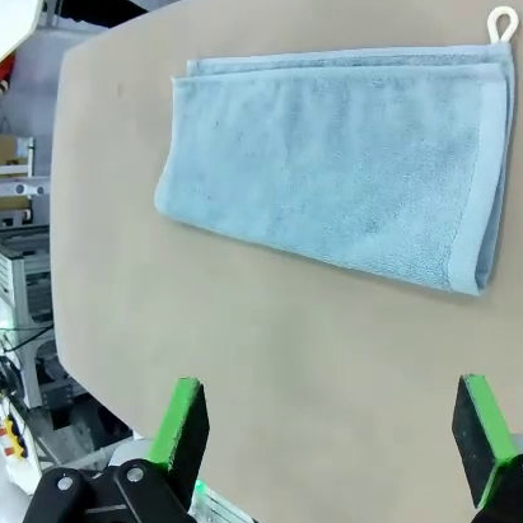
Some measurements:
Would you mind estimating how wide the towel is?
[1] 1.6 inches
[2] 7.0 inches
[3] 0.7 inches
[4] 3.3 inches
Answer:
[2]
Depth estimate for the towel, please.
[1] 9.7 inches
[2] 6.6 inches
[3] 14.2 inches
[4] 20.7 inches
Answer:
[3]
